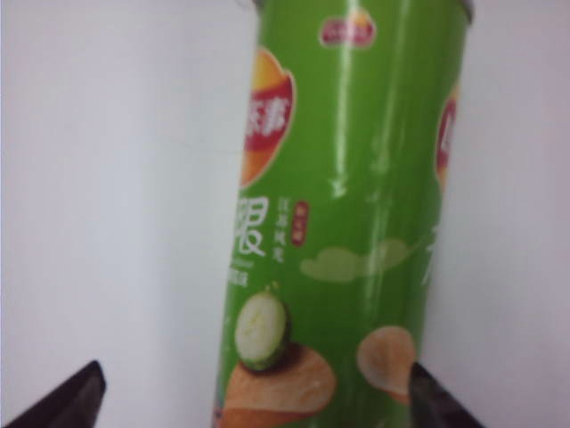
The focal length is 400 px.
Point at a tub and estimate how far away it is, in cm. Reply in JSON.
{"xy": [347, 223], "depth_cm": 10.6}
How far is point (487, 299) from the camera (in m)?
0.160
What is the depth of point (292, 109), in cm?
10.9
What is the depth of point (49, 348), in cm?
21.9
